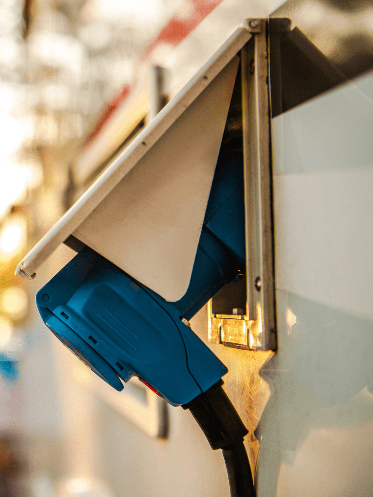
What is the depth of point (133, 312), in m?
0.35
